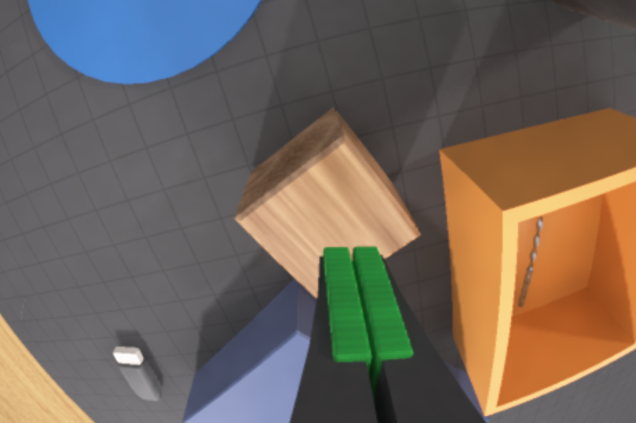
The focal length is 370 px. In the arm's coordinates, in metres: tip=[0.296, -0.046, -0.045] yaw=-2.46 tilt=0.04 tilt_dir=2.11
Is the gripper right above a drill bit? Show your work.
Drill bit: pixel (531, 265)
Where the gripper would land: (339, 236)
Error right in the picture ≈ 0.092 m
Error up in the picture ≈ -0.039 m
Picture right, in the arm's axes = (cos(yaw), sin(yaw)) = (cos(-2.46), sin(-2.46)) = (-0.777, -0.630)
Picture up, in the arm's axes = (-sin(yaw), cos(yaw)) = (0.630, -0.777)
Move = error right × picture right + error up × picture up = 0.092 × (-0.777, -0.630) + (-0.039) × (0.630, -0.777) = (-0.096, -0.028) m
New position = tip + move = (0.296, -0.046) + (-0.096, -0.028) = (0.200, -0.074) m
Distance to move = √((-0.096)² + (-0.028)²) = 0.100 m
Lined up (within 0.02 m)? 0.100 ≥ 0.02, so no
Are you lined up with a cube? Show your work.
Cube: pixel (322, 200)
Where the gripper would land: (339, 236)
Error right in the picture ≈ -0.005 m
Error up in the picture ≈ 0.011 m
Picture right, in the arm's axes = (cos(yaw), sin(yaw)) = (cos(-2.46), sin(-2.46)) = (-0.777, -0.630)
Picture up, in the arm's axes = (-sin(yaw), cos(yaw)) = (0.630, -0.777)
Move = error right × picture right + error up × picture up = -0.005 × (-0.777, -0.630) + 0.011 × (0.630, -0.777) = (0.011, -0.005) m
New position = tip + move = (0.296, -0.046) + (0.011, -0.005) = (0.307, -0.051) m
Distance to move = √(0.011² + (-0.005)²) = 0.012 m
Lined up (within 0.02 m)? 0.012 < 0.02, so yes
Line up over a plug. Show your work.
Plug: pixel (138, 373)
Where the gripper would land: (339, 236)
Error right in the picture ≈ -0.099 m
Error up in the picture ≈ -0.104 m
Picture right, in the arm's axes = (cos(yaw), sin(yaw)) = (cos(-2.46), sin(-2.46)) = (-0.777, -0.630)
Picture up, in the arm's axes = (-sin(yaw), cos(yaw)) = (0.630, -0.777)
Move = error right × picture right + error up × picture up = -0.099 × (-0.777, -0.630) + (-0.104) × (0.630, -0.777) = (0.011, 0.143) m
New position = tip + move = (0.296, -0.046) + (0.011, 0.143) = (0.307, 0.097) m
Distance to move = √(0.011² + 0.143²) = 0.143 m
Lined up to begin with (within 0.02 m)? 0.143 ≥ 0.02, so no
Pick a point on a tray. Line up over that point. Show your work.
Tray: pixel (576, 250)
Where the gripper would land: (339, 236)
Error right in the picture ≈ 0.122 m
Error up in the picture ≈ -0.035 m
Picture right, in the arm's axes = (cos(yaw), sin(yaw)) = (cos(-2.46), sin(-2.46)) = (-0.777, -0.630)
Picture up, in the arm's axes = (-sin(yaw), cos(yaw)) = (0.630, -0.777)
Move = error right × picture right + error up × picture up = 0.122 × (-0.777, -0.630) + (-0.035) × (0.630, -0.777) = (-0.117, -0.050) m
New position = tip + move = (0.296, -0.046) + (-0.117, -0.050) = (0.179, -0.096) m
Distance to move = √((-0.117)² + (-0.050)²) = 0.127 m
Lined up to begin with (within 0.02 m)? 0.127 ≥ 0.02, so no
